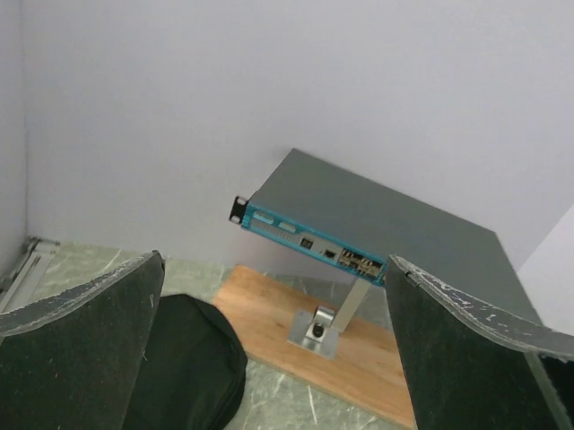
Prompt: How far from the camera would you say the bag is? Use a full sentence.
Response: In camera coordinates, the bag has a depth of 605 millimeters.

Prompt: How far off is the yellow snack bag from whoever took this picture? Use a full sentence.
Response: No yellow snack bag in view, so I can't say.

